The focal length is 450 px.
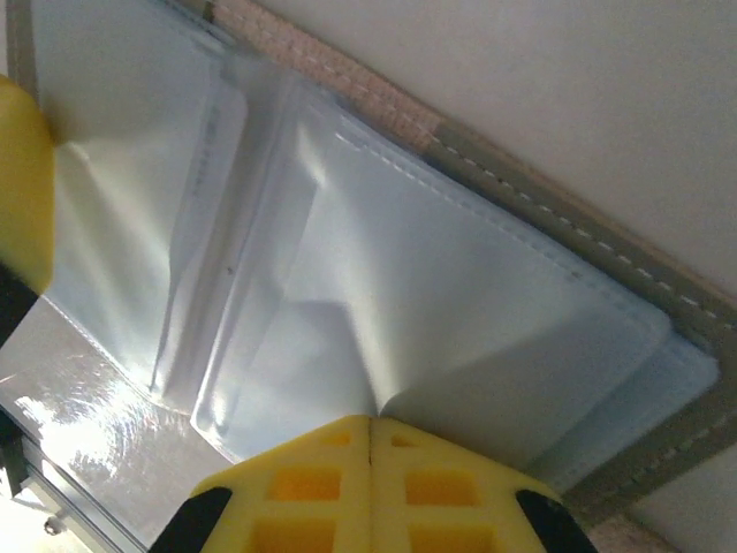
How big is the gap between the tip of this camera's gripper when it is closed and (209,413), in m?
0.051

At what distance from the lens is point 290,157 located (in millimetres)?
79

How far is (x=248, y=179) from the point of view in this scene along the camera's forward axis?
0.086 metres

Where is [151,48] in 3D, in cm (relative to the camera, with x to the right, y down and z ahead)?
(-4.1, -4.3, 8.5)

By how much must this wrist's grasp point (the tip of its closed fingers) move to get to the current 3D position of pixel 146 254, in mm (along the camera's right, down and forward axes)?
(-54, -39, 14)

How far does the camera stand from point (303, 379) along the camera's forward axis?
0.098 m

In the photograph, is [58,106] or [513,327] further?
[58,106]

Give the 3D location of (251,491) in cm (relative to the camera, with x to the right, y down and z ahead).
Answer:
(-1.6, 3.0, 6.3)

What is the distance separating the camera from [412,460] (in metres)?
0.072

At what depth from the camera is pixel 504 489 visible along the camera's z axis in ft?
0.209

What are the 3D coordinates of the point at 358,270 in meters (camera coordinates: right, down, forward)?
(-0.001, -0.001, 0.081)

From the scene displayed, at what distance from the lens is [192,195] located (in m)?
0.094

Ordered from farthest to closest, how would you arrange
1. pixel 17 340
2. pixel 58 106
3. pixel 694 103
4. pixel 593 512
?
pixel 17 340 → pixel 58 106 → pixel 593 512 → pixel 694 103

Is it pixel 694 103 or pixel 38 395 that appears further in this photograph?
pixel 38 395

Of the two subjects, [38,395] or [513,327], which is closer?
[513,327]

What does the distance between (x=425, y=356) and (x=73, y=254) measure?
0.104 meters

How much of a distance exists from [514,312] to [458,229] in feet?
0.051

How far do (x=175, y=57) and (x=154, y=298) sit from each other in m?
0.058

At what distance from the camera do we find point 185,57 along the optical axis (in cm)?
8.2

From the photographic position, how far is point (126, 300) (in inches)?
4.75

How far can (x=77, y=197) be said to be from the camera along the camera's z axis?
0.113 meters

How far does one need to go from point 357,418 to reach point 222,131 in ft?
0.197

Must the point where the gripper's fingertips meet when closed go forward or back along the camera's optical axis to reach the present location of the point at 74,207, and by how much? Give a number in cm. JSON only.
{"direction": "forward", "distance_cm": 2.1}

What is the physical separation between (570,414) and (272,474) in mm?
48

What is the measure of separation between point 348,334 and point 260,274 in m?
0.022

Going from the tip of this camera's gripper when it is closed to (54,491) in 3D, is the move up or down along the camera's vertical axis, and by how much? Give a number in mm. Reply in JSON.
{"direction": "down", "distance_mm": 86}

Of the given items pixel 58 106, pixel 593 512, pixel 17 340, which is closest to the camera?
pixel 593 512
